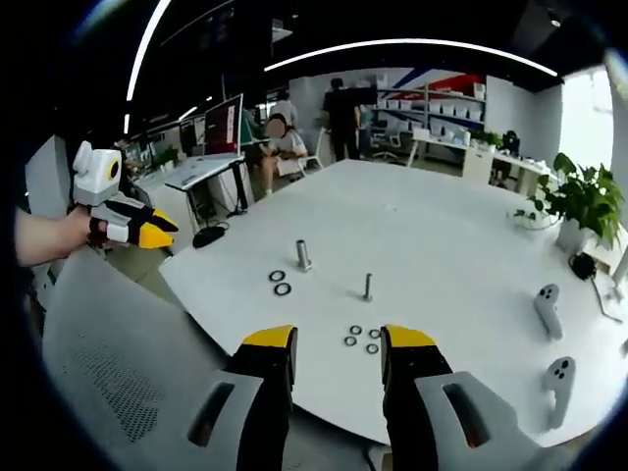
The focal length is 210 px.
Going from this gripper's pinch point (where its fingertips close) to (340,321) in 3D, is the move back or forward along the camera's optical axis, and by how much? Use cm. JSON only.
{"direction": "forward", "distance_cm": 17.8}

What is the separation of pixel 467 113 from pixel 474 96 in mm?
523

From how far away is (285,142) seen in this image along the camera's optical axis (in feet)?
6.938

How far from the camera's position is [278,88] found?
4.552m

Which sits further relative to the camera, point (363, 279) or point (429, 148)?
point (429, 148)

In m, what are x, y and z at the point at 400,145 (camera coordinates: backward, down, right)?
(-4.198, -2.058, 1.618)

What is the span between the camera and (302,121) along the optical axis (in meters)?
4.845

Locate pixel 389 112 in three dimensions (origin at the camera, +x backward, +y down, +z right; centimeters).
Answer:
(-447.6, -317.6, 152.5)

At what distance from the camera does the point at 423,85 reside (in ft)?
12.436

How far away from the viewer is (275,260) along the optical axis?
444mm

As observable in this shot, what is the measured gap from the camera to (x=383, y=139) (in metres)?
4.272

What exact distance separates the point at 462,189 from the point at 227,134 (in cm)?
100.6

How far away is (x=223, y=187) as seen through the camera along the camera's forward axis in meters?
1.914

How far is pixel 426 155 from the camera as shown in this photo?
426.7cm

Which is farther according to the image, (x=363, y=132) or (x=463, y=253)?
(x=363, y=132)

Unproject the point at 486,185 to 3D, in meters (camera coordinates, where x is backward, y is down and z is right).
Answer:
(-0.832, -0.263, 0.816)

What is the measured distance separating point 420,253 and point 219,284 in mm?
442

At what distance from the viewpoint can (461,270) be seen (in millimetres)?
372

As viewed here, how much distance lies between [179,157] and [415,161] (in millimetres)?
4556

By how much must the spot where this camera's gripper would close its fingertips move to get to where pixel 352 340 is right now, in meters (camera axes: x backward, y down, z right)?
(-0.148, 0.096, 0.023)

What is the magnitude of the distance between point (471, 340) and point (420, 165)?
4353 mm

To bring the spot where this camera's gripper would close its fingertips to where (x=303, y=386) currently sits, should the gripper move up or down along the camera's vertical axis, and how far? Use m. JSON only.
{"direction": "down", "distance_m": 0.139}

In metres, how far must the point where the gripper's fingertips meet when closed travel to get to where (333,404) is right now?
0.166

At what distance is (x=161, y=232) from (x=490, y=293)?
0.545m

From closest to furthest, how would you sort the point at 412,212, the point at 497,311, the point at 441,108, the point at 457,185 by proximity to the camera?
the point at 497,311 → the point at 412,212 → the point at 457,185 → the point at 441,108

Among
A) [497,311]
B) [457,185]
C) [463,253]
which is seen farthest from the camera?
[457,185]

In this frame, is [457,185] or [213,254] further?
[457,185]
